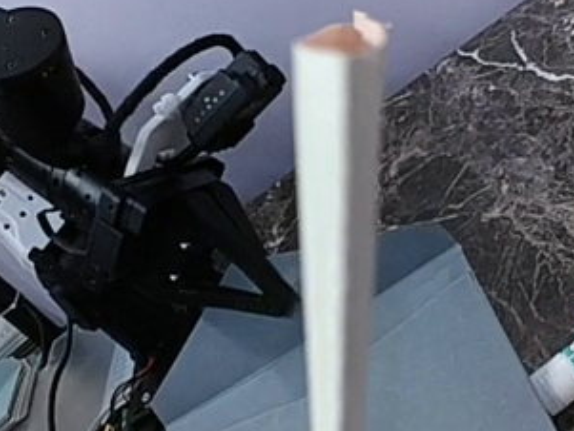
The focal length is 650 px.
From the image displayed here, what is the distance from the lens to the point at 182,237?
13.57 inches

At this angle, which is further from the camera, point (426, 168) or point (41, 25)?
point (426, 168)

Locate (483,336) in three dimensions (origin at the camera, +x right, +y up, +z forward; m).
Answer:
(0.093, -0.058, 0.297)

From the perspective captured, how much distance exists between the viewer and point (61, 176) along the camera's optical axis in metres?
0.370

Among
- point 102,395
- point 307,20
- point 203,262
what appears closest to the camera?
point 203,262

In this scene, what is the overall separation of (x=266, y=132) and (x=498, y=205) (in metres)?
0.349

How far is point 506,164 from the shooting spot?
0.466 metres

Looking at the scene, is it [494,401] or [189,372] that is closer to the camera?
[494,401]

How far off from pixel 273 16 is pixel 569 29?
309 mm

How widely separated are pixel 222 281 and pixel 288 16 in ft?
1.339

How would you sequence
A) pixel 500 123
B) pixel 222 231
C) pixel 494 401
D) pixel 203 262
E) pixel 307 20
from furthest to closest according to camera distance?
pixel 307 20 > pixel 500 123 > pixel 203 262 > pixel 222 231 > pixel 494 401

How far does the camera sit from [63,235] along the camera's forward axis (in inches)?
21.37

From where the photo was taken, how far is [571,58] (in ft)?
1.670

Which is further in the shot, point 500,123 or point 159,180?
point 500,123

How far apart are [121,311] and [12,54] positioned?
0.307m

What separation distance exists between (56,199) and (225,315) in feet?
0.404

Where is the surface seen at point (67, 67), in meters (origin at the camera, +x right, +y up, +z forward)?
(-0.119, 0.079, 0.333)

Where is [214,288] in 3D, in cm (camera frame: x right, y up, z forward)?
(-4.0, -4.0, 35.8)

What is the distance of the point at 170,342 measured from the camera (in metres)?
0.596

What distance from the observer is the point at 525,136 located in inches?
18.75

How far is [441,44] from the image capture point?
0.710 m

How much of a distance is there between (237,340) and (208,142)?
0.380 ft

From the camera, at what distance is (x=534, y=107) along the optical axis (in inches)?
19.50
